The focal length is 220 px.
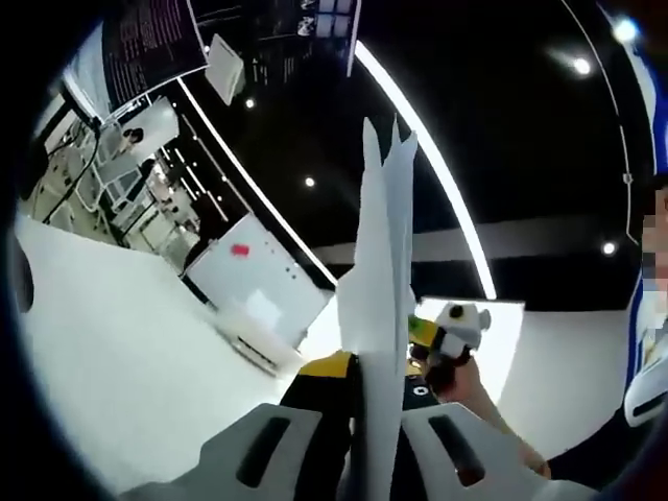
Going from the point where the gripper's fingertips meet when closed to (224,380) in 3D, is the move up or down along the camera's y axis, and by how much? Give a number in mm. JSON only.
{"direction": "down", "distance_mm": 227}

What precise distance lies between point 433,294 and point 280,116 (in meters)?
3.734

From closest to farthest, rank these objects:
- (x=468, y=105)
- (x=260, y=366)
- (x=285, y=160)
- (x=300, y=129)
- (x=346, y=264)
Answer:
(x=260, y=366) < (x=468, y=105) < (x=300, y=129) < (x=285, y=160) < (x=346, y=264)

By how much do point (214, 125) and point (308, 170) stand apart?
2.638 metres

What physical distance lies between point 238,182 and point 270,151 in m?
1.751

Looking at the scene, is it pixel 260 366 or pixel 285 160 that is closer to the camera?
pixel 260 366

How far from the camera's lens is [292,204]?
3917 mm

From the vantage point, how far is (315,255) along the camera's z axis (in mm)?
4765

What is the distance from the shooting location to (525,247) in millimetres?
1952

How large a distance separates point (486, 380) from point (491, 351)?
0.403 metres

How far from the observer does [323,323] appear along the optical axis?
15.012 feet

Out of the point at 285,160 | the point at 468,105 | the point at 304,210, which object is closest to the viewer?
the point at 468,105

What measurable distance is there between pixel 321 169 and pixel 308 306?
2.132 m

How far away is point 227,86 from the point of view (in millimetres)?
2031

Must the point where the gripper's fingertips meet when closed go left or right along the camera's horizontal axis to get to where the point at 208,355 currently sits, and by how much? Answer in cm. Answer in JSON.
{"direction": "left", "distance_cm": 34.9}

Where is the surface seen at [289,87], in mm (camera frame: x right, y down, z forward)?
(-817, -2113, 2154)

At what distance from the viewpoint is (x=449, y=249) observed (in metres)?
2.623

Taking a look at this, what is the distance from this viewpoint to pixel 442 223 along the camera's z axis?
8.162ft

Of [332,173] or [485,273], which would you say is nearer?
[485,273]

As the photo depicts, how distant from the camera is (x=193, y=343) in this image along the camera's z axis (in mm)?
383

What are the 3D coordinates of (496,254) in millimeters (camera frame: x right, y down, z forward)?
(1734, 29, 2263)

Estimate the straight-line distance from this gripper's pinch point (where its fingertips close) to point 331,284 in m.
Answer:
5.429

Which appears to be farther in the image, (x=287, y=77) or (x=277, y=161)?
(x=277, y=161)

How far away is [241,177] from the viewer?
166.33 inches

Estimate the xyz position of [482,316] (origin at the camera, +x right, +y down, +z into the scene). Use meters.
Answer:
(0.202, 0.101, 0.290)

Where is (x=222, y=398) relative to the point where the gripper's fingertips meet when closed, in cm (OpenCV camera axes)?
(-22.8, 20.8, 14.8)

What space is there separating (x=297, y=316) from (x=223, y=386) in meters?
1.181
